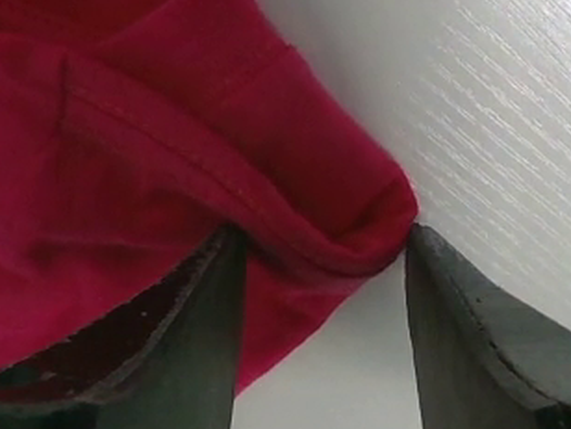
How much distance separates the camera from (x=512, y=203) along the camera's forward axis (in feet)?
0.49

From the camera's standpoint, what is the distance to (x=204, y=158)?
5.54 inches

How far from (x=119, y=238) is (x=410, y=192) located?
6.1 cm

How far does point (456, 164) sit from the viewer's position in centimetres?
14.8

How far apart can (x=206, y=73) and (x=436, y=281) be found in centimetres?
5.9

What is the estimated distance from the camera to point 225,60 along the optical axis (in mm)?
137

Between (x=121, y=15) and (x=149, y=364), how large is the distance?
0.08 meters

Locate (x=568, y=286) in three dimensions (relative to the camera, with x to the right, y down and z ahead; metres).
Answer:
(0.063, 0.016, 0.160)

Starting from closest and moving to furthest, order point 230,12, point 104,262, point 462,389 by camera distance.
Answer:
point 462,389 → point 230,12 → point 104,262

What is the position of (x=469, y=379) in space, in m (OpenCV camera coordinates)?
(0.021, 0.018, 0.082)

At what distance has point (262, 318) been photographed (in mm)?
161

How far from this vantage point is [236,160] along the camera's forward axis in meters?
0.14

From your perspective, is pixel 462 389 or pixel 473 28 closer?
pixel 462 389

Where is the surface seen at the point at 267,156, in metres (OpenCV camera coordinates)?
(-0.003, -0.012, 0.144)

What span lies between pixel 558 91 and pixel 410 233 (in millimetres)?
40

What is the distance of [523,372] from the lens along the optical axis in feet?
0.25

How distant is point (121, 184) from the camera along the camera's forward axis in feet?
0.49

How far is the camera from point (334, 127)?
14.2cm

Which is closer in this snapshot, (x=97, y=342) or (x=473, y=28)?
(x=97, y=342)

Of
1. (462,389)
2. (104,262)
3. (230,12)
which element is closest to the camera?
(462,389)

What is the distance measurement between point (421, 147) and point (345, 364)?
0.203ft

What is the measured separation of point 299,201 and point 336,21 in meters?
0.04
